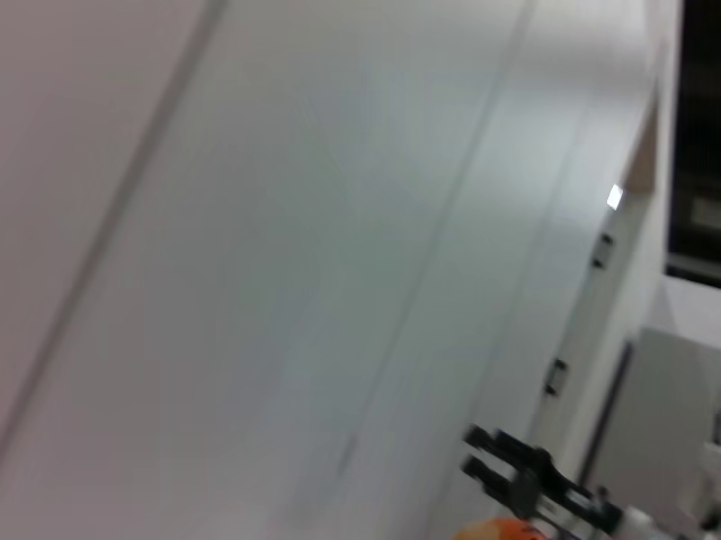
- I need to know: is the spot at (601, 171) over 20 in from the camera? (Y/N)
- Y
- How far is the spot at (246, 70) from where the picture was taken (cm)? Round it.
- about 35 cm
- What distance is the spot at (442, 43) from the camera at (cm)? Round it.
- about 50 cm
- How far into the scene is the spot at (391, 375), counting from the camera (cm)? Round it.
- about 61 cm
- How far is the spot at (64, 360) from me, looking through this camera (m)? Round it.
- about 0.31 m
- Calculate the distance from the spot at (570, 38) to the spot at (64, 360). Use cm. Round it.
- about 62 cm
